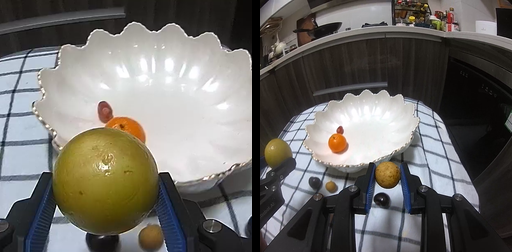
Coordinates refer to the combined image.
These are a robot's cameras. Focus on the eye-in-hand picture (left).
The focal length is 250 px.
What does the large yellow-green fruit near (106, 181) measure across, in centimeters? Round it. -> 4 cm
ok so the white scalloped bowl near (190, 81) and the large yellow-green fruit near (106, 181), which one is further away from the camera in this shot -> the white scalloped bowl
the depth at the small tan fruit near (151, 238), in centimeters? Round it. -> 19 cm
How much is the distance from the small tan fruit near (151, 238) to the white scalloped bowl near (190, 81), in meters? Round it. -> 0.24 m
